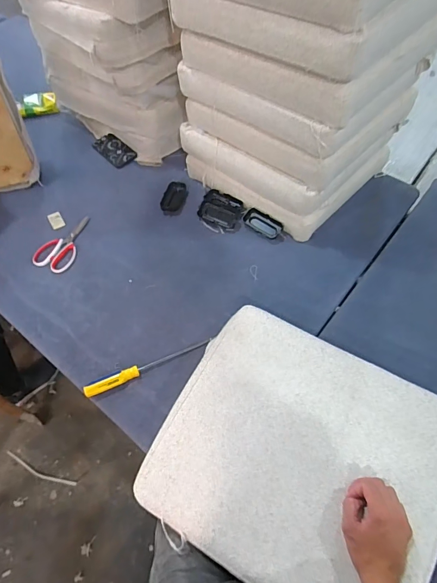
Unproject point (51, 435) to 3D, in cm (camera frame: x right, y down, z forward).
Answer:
(-70.9, 61.1, 155.3)

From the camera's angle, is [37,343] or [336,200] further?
[336,200]

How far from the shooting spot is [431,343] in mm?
812

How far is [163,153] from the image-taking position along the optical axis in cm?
119.8

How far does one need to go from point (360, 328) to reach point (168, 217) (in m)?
0.590

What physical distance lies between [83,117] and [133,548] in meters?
1.542

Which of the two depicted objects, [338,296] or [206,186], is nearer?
[338,296]

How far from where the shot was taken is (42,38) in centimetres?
112.2

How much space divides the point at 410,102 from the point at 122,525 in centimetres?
164.4

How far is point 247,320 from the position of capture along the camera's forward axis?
30.19 inches

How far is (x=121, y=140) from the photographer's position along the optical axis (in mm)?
1263

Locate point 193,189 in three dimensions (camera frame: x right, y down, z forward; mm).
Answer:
(-76, -305, 1092)

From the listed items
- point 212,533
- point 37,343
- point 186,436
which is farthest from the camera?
point 37,343

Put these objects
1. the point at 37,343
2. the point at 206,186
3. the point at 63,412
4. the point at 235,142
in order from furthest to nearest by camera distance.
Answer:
the point at 63,412, the point at 206,186, the point at 235,142, the point at 37,343

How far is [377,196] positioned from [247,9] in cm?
61.0

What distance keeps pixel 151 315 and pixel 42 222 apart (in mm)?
482

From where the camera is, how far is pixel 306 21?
62.6 centimetres

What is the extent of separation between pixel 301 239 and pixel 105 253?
53.5 cm

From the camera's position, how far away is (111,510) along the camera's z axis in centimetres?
135.6

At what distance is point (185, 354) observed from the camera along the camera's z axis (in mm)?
816

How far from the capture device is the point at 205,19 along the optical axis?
76.5cm

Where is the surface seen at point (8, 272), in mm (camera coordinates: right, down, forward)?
(-560, -51, 973)

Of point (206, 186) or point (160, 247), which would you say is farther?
point (206, 186)
